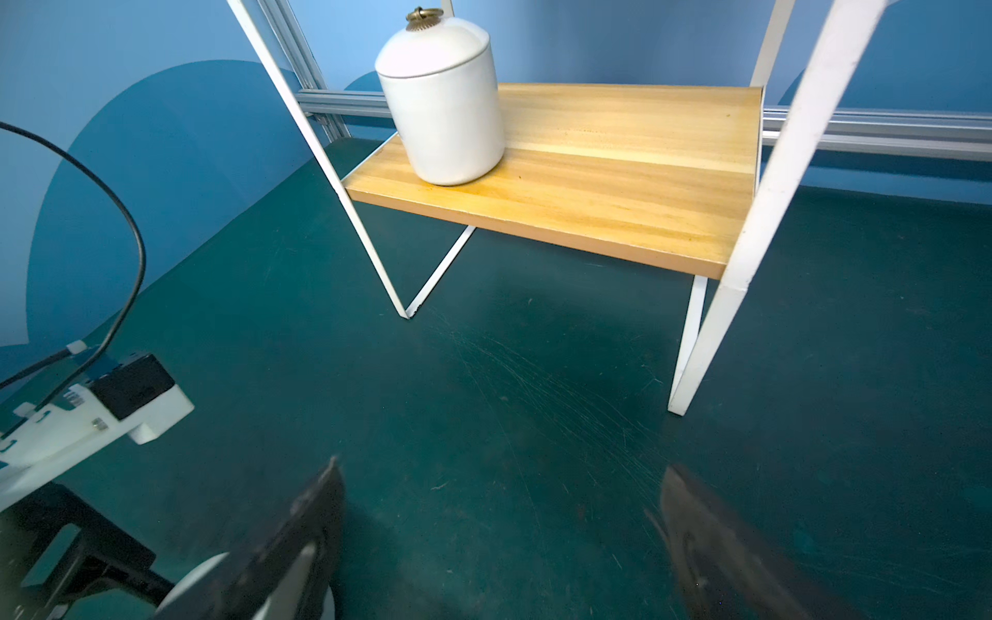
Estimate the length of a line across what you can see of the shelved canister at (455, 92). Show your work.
True size ≈ 7.5 cm
Opposite edges: (387, 105), (497, 85)
Size in the image = √((497 − 387)² + (105 − 85)²) = 112 px
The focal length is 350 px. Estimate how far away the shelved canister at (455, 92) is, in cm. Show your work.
Distance = focal length × true size ÷ size in the image = 350 × 7.5 ÷ 112 = 23.4 cm
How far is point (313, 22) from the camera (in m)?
0.624
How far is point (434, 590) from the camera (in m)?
0.246
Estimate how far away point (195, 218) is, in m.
0.581
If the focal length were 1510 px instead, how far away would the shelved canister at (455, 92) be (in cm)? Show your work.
Distance = focal length × true size ÷ size in the image = 1510 × 7.5 ÷ 112 = 101.1 cm
